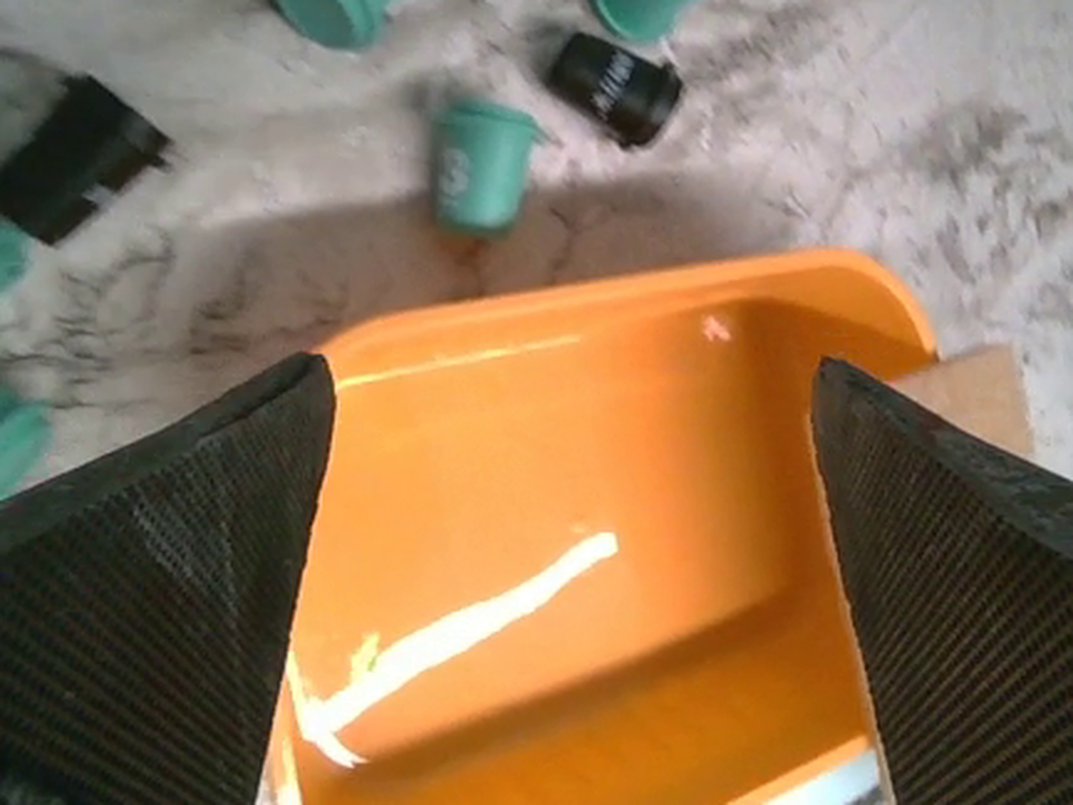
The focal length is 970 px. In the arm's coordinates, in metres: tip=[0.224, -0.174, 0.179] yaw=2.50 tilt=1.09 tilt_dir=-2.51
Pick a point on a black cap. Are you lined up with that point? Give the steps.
Black cap: pixel (92, 144)
Where the gripper would land if lowered vertically: (280, 383)
Gap right in the picture ~ -0.058 m
Gap up in the picture ~ 0.061 m
Picture right, in the arm's axes = (cos(yaw), sin(yaw)) = (cos(2.50), sin(2.50)) = (-0.801, 0.598)
Picture up, in the arm's axes = (-sin(yaw), cos(yaw)) = (-0.598, -0.801)
Move = gap right * picture right + gap up * picture up = -0.058 * (-0.801, 0.598) + 0.061 * (-0.598, -0.801) = (0.010, -0.084) m
New position = tip + move = (0.224, -0.174) + (0.010, -0.084) = (0.234, -0.258) m
Distance to move = sqrt(0.010**2 + (-0.084)**2) = 0.085 m
Lined up (within 0.02 m)? 0.085 >= 0.02, so no
